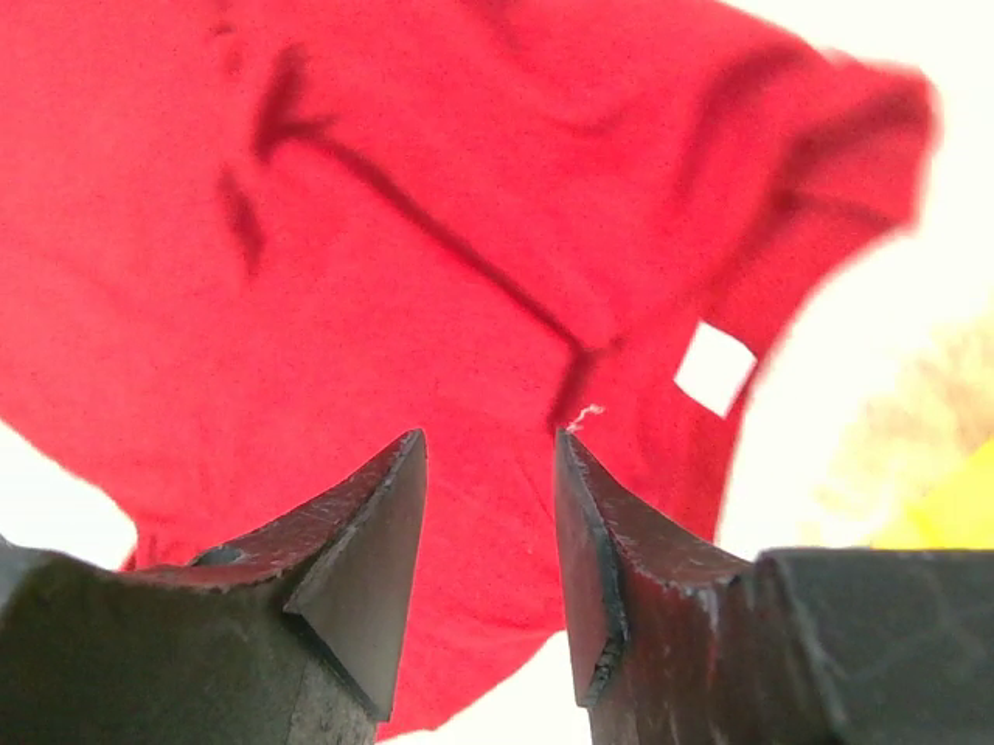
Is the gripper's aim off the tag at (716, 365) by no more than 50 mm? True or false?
False.

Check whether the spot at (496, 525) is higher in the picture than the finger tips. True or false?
False.

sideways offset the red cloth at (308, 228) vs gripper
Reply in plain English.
With respect to the gripper tips, the lateral displacement of the red cloth is 86 mm left.

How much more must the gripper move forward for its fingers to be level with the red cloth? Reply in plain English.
Measured along the approach axis, the fingertips are short of the red cloth by 143 mm.

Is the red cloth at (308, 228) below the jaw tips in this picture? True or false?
False.

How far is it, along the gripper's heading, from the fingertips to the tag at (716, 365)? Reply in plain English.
The axial distance from the jaws to the tag at (716, 365) is 74 mm.

